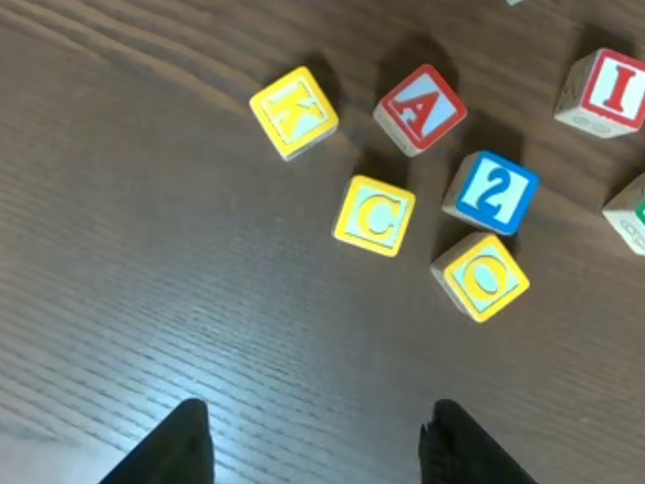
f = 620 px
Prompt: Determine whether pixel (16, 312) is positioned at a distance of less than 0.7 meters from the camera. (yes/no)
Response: yes

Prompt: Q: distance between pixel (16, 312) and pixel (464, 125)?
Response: around 0.239 meters

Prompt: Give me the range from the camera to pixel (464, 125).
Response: around 0.302 meters

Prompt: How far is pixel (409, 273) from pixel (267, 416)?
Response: around 0.099 meters

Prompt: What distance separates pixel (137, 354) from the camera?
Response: around 0.302 meters

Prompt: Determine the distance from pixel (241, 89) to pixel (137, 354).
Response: around 0.139 meters

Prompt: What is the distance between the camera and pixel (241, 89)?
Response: around 0.297 meters

